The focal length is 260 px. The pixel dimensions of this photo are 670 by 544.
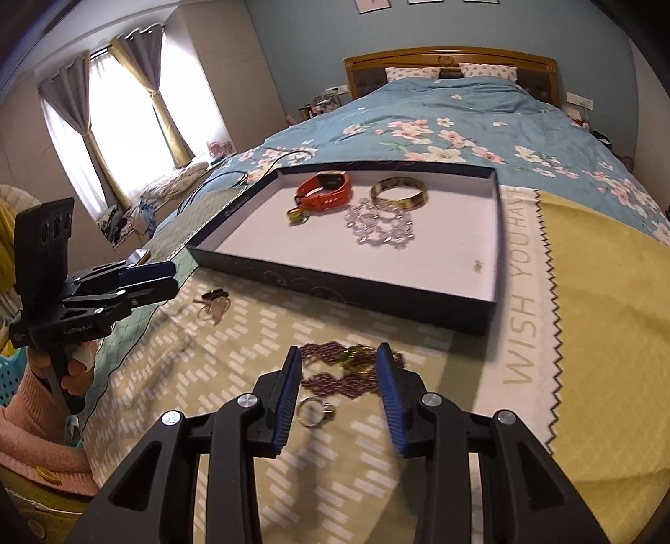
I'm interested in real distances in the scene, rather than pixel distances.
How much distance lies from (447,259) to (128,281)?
280 mm

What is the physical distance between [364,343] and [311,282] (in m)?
0.056

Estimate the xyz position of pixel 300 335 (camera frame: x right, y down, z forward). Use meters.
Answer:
(-0.024, 0.031, 0.171)

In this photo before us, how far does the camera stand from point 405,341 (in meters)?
0.148

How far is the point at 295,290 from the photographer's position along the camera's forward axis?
19.8cm

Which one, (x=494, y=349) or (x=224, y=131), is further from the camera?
(x=224, y=131)

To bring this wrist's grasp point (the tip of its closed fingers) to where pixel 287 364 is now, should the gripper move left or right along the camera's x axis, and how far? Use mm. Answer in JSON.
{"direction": "left", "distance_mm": 21}

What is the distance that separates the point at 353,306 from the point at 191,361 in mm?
136

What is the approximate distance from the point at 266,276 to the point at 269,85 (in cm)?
298.8

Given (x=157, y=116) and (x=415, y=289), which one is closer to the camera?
(x=415, y=289)

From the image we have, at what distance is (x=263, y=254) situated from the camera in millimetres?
249

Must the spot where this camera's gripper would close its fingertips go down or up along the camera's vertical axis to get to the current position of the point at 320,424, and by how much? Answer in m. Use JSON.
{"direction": "down", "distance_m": 0.036}

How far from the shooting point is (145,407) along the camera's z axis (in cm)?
15.3

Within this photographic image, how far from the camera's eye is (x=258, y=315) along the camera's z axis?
0.194 meters

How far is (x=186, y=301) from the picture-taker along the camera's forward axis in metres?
0.232

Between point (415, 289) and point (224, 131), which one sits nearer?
point (415, 289)

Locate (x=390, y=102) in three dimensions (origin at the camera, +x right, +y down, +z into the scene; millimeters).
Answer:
(316, -1092, 1186)

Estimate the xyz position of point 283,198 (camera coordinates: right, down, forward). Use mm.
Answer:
(-72, -124, 331)

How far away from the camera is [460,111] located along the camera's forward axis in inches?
32.52

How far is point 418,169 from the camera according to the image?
0.834 feet

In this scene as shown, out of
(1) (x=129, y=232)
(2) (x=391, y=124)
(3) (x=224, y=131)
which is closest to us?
(2) (x=391, y=124)

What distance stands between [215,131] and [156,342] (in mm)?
2613

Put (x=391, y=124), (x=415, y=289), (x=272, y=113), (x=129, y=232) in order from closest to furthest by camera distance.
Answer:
(x=415, y=289), (x=391, y=124), (x=129, y=232), (x=272, y=113)

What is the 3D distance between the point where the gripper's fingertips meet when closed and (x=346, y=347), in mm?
27

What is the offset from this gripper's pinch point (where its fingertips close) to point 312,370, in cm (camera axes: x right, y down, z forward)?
(-1.6, 1.2, 2.1)

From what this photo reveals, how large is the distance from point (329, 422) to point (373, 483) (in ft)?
0.136

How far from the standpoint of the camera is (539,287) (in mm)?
142
